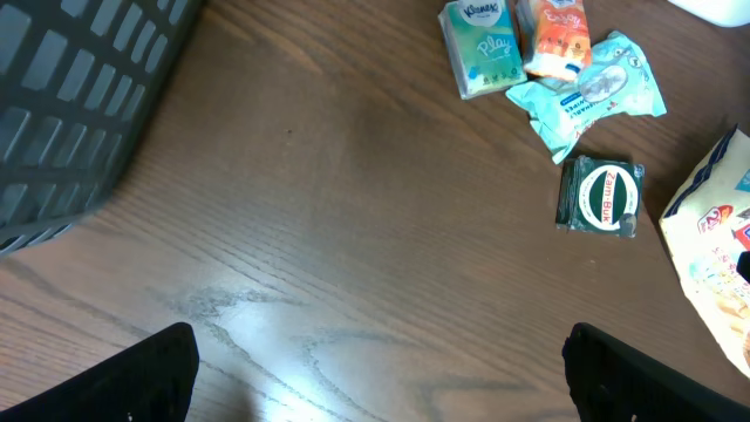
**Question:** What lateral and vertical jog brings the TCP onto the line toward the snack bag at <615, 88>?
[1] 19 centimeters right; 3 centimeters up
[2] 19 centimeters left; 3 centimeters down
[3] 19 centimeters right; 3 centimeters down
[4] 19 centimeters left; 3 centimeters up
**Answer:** 1

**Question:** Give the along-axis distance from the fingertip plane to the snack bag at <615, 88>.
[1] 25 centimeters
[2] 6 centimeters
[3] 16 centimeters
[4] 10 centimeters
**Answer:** 1

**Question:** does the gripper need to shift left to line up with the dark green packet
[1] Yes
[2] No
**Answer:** 2

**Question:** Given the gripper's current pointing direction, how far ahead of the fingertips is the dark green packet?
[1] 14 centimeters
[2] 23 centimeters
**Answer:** 2

